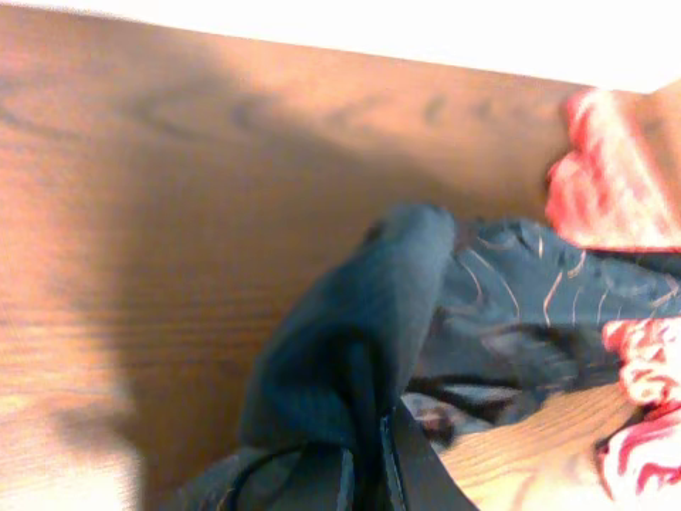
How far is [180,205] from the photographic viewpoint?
41.6 cm

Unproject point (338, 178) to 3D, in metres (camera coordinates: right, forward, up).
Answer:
(-0.002, 0.489, 0.082)

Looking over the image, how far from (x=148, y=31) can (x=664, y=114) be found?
2.769ft

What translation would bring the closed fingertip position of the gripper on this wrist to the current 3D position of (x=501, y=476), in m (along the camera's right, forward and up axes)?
(0.169, 0.388, -0.203)

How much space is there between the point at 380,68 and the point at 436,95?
0.080 m

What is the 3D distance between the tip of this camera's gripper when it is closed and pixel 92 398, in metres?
0.331

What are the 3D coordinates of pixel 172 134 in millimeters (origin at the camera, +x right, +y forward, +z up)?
(-153, 429, 111)

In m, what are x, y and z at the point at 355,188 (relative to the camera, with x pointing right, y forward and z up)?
(0.017, 0.495, 0.072)

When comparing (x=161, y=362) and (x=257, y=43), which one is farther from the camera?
(x=257, y=43)

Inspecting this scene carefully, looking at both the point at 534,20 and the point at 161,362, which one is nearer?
the point at 161,362

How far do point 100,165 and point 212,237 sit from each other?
0.355 ft

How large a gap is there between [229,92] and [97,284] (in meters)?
0.219

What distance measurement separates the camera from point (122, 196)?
39.8 centimetres

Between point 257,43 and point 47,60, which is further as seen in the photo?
point 257,43

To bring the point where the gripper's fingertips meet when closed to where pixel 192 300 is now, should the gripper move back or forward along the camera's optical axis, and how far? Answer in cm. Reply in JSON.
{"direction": "forward", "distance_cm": 30.6}

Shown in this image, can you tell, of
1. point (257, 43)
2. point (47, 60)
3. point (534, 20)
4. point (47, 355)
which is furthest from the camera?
point (534, 20)

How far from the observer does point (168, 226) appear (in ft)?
1.337

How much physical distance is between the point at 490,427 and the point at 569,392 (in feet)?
0.442

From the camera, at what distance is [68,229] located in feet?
1.235

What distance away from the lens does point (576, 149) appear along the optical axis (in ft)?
2.162

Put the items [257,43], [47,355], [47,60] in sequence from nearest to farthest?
1. [47,355]
2. [47,60]
3. [257,43]

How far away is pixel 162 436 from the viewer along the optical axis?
1.204ft

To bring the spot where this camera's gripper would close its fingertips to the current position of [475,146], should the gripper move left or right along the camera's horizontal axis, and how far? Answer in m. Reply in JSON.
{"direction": "right", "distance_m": 0.170}

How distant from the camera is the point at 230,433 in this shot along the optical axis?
1.271ft

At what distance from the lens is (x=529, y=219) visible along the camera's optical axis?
0.591 metres

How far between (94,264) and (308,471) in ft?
1.206

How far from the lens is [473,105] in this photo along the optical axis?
1.967 feet
